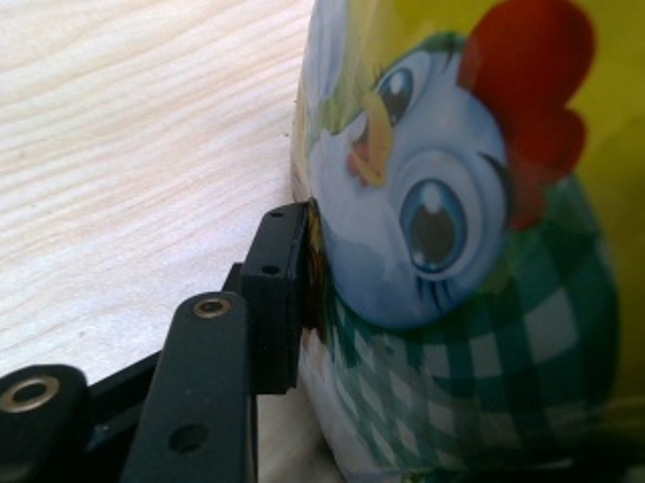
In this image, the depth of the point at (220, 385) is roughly 6.0 cm.
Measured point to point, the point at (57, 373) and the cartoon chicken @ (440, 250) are 5.8 cm apart.
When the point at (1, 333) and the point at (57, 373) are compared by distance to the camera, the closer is the point at (57, 373).
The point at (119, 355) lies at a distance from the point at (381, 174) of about 8.3 cm.
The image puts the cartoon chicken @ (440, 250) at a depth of 5.9 cm.
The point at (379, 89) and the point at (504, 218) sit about 3.0 cm from each other.
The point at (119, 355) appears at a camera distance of 11.1 cm.
